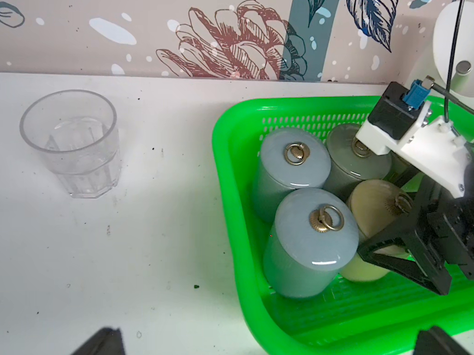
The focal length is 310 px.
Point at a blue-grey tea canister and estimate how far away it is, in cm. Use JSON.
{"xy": [357, 165], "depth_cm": 33.4}
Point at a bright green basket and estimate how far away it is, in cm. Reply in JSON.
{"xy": [345, 345], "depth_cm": 23.5}
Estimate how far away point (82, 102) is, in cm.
33.0
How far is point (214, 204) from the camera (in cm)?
38.5
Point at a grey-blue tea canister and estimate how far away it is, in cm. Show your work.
Location: (314, 233)
Opposite edges: (296, 298), (327, 192)
Apparent size = sqrt((327 - 296)^2 + (298 - 192)^2) = 110 px
Physical size: about 9.7 cm
Distance from the camera = focal length * physical size / apparent size = 310 * 9.7 / 110 = 27.3 cm
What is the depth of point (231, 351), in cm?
29.5
